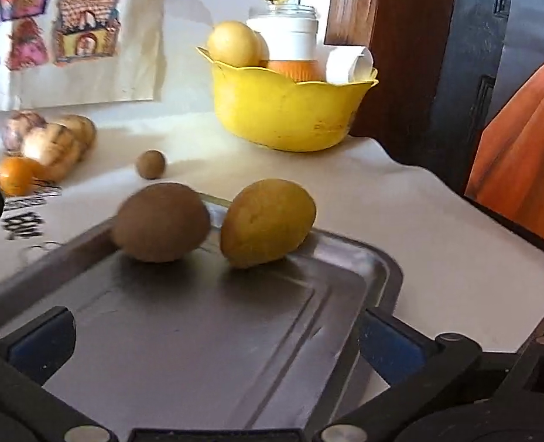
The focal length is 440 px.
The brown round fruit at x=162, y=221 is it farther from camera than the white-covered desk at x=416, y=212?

no

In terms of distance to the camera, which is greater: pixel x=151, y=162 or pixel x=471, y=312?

pixel x=151, y=162

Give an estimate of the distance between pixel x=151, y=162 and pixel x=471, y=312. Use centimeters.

29.9 centimetres

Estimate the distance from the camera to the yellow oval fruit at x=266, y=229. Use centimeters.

27.4 centimetres

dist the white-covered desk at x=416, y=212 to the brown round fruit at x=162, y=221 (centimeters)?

26.4 centimetres

